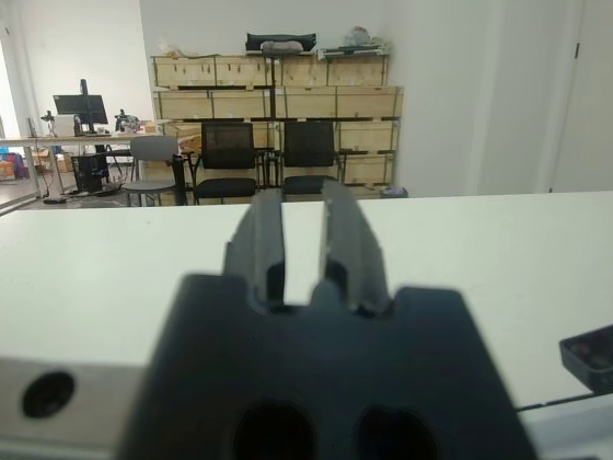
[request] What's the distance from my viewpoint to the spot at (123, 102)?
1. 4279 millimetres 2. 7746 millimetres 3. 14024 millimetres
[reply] 1
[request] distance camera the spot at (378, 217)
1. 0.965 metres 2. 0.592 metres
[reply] 2
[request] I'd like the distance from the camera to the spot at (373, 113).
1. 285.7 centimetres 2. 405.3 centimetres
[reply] 1
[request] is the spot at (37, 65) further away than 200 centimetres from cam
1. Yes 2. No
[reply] 1
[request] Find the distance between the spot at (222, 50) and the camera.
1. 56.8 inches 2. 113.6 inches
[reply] 2
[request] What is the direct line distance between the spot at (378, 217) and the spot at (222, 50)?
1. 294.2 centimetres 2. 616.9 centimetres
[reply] 1
